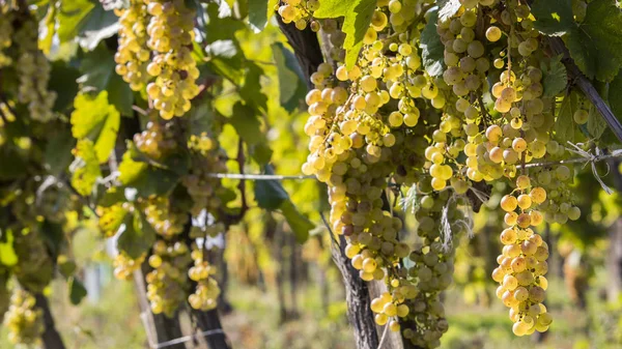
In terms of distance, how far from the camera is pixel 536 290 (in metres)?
0.80

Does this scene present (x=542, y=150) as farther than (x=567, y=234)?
No

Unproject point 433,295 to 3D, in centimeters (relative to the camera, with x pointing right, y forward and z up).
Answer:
(22, 124, -21)

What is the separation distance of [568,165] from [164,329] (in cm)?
144

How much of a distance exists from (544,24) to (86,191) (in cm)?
171

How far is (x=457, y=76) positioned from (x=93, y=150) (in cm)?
148

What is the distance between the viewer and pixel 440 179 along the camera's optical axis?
1.00 metres

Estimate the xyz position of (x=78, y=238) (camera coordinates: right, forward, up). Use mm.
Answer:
(-4551, 13703, -1257)

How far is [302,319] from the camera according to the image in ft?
40.7

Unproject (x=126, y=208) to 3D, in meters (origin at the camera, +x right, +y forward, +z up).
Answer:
(-0.52, 1.98, -0.10)

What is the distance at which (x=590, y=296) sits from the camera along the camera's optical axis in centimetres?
1374

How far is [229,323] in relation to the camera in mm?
12094

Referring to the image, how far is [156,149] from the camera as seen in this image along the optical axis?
1.84 meters

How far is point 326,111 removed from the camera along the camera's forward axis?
43.2 inches

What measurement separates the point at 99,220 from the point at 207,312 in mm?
424

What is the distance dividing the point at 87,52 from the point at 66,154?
39 centimetres

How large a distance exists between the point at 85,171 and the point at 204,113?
55 cm

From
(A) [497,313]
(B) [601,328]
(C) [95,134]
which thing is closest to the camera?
(C) [95,134]

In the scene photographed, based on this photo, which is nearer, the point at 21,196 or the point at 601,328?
the point at 21,196

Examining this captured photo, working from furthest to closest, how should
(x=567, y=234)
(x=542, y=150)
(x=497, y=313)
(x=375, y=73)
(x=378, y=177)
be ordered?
(x=497, y=313), (x=567, y=234), (x=378, y=177), (x=375, y=73), (x=542, y=150)

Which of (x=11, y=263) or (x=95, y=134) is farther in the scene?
(x=11, y=263)

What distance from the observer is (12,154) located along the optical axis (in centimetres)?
268

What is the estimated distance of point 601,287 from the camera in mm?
13938
